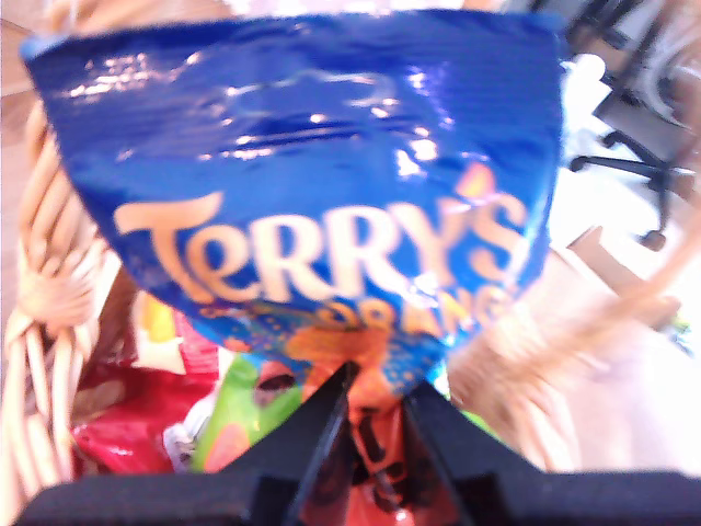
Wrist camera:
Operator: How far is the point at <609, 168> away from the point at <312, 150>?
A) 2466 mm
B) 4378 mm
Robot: A) 2466 mm
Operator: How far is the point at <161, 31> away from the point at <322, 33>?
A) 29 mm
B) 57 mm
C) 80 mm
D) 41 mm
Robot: A) 29 mm
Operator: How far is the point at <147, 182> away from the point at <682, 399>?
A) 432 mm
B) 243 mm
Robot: A) 432 mm
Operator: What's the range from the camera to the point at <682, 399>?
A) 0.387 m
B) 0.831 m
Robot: A) 0.387 m
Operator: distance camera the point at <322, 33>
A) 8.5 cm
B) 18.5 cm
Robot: A) 8.5 cm
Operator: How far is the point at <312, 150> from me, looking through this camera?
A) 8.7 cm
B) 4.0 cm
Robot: A) 8.7 cm
